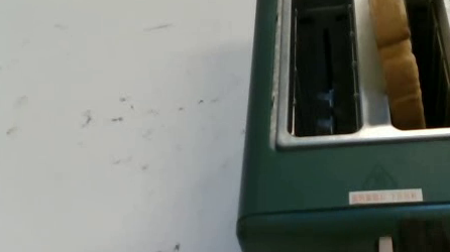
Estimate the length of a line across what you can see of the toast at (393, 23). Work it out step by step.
Physical size: about 1.5 cm
Edge pixels: (373, 26), (408, 21)
Size in the image = sqrt((408 - 373)^2 + (26 - 21)^2) = 35 px
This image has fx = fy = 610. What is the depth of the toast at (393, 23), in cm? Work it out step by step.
Distance from the camera = focal length * physical size / size in the image = 610 * 1.5 / 35 = 26.1 cm
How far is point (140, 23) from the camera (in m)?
0.60
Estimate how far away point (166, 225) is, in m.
0.45
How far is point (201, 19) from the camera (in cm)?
59.3
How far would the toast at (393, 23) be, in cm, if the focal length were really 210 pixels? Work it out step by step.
Distance from the camera = focal length * physical size / size in the image = 210 * 1.5 / 35 = 9.0 cm
